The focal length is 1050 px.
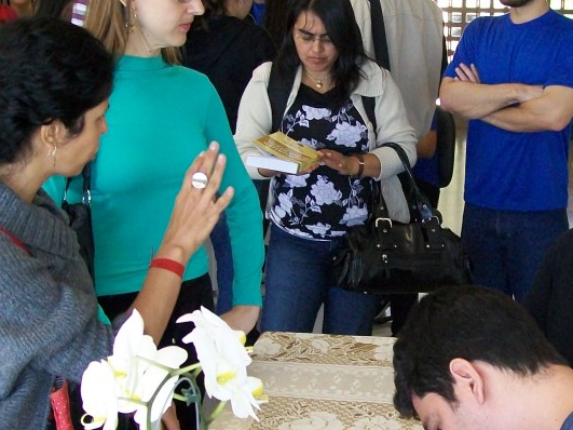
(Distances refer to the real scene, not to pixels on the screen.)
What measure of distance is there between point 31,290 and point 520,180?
2209mm

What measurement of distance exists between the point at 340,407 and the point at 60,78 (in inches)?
31.9

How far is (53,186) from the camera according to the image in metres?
2.10

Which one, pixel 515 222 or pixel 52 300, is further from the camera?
pixel 515 222

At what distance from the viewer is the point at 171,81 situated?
7.35 ft

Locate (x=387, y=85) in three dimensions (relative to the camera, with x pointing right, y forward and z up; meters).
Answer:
(0.30, 3.14, 0.38)

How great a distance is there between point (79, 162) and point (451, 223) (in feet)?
15.9

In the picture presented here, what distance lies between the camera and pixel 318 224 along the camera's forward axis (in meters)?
3.03

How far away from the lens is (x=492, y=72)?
3.49 metres

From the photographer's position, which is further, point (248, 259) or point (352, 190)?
point (352, 190)

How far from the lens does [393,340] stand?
2.29 metres

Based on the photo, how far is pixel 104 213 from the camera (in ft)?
7.06

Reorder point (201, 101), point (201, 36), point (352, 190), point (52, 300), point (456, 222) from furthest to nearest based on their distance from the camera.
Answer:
point (456, 222), point (201, 36), point (352, 190), point (201, 101), point (52, 300)

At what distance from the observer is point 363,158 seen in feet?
9.91

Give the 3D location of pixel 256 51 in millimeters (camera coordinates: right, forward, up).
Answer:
(-109, 3960, 603)

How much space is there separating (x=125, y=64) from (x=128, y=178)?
0.79 feet

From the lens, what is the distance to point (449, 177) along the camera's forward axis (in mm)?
4252

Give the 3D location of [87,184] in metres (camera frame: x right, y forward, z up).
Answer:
(-0.39, 2.13, 0.06)

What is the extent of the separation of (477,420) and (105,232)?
1043 millimetres

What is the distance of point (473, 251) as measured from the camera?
3452 millimetres

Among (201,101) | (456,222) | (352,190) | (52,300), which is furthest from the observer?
(456,222)

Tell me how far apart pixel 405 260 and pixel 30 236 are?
1.53m

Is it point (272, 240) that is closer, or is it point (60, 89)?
point (60, 89)
